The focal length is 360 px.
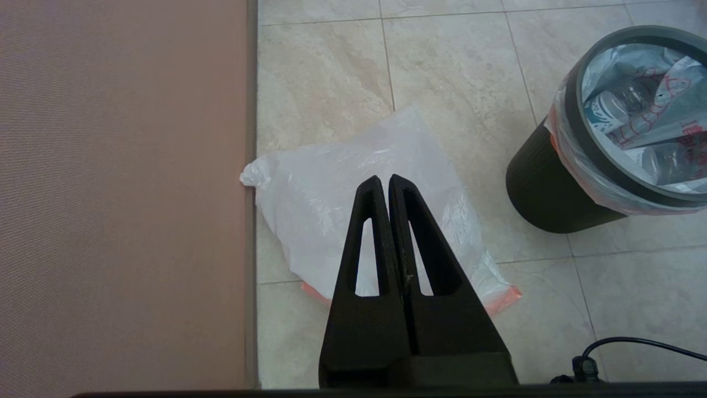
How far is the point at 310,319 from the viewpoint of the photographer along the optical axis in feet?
2.176

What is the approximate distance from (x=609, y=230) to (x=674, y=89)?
289mm

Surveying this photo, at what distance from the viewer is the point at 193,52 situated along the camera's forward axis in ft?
1.597

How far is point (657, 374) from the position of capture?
0.633 m

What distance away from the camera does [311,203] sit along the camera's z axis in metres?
0.549

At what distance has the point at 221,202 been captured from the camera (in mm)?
545

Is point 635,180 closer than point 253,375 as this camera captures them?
Yes

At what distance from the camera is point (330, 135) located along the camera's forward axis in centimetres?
77.5

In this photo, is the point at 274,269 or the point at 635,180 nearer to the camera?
the point at 635,180

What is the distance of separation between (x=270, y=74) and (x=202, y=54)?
0.320 meters

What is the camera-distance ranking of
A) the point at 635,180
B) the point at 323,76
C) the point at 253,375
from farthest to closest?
the point at 323,76 > the point at 253,375 > the point at 635,180

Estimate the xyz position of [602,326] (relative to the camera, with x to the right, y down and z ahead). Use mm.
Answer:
(463, 226, 655)

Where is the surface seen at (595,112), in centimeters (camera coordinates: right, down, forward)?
(39.2, -14.5, 57.2)

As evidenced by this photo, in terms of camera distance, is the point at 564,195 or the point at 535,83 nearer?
the point at 564,195

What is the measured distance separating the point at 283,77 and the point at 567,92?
22.70 inches

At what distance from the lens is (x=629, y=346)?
25.42 inches

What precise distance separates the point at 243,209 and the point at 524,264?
0.532 m

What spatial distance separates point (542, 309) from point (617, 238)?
215mm

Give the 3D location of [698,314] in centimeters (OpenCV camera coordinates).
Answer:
(64.3, 20.6, 66.1)

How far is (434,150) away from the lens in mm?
689

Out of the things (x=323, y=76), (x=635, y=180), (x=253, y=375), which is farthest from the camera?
(x=323, y=76)

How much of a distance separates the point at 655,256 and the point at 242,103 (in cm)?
84.8

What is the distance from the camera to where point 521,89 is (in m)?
0.834
